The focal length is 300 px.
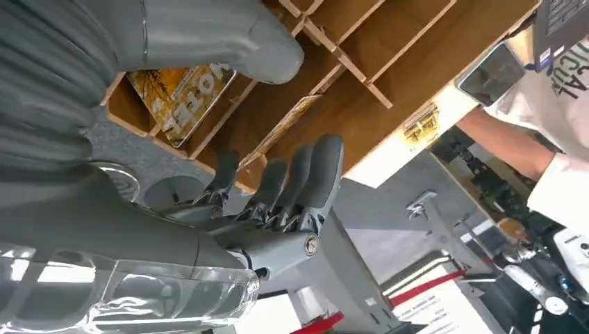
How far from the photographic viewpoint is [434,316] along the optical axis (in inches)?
198.74

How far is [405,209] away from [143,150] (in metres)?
2.95

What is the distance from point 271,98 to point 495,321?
624.7 cm

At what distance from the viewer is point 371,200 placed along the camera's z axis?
110.88 inches

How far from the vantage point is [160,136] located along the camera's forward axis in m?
0.17

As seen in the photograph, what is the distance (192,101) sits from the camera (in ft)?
0.50

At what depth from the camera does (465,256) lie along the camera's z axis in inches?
118.76

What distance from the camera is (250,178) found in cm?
21.1

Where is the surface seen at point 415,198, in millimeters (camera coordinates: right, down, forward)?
(1334, 321, 3319)

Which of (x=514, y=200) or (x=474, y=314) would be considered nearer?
(x=514, y=200)

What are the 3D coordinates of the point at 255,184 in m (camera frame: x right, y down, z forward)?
(-0.028, 0.010, 0.212)

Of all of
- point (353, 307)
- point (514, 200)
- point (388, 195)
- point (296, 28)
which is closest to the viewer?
point (296, 28)

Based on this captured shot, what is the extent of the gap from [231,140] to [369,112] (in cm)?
9.3

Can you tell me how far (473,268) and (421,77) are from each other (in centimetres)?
335.5

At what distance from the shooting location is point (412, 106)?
0.18 meters

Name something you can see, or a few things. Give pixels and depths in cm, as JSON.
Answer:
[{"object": "yellow card printed HOTEL", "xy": [182, 98], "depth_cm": 15.5}]

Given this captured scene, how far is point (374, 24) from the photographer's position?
17.8cm
